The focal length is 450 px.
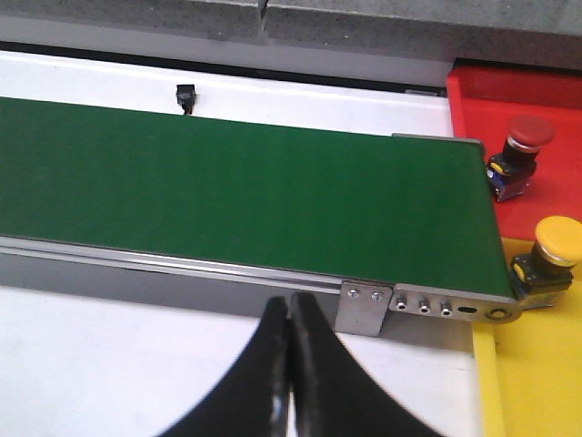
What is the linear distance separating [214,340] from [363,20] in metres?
0.357

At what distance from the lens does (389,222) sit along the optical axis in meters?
0.323

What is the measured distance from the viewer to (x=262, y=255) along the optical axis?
303 mm

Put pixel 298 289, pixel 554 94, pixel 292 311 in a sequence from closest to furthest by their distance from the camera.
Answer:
pixel 292 311
pixel 298 289
pixel 554 94

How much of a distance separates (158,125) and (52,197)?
0.105 meters

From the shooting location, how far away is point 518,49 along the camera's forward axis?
1.564 ft

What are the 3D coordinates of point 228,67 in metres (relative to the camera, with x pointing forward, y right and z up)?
(0.568, -0.075, 0.177)

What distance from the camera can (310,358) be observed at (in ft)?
0.269

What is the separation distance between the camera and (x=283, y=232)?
0.316m

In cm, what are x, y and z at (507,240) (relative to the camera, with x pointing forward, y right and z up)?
(36.3, 17.7, -2.6)

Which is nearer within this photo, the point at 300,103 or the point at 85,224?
the point at 85,224

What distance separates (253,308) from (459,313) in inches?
5.69

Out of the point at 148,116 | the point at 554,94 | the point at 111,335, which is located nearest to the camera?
the point at 111,335

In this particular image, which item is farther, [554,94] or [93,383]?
[554,94]

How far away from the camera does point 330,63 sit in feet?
1.772

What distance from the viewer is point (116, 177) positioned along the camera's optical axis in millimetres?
347

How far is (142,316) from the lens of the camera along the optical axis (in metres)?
0.348

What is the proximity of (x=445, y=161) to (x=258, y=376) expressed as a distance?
1.067 ft

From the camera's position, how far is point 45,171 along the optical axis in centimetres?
35.1

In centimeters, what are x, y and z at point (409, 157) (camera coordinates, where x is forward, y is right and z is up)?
(36.7, 9.9, 4.1)

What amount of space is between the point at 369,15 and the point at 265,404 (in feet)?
1.568

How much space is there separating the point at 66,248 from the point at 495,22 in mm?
457

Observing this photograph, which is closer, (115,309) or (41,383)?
(41,383)
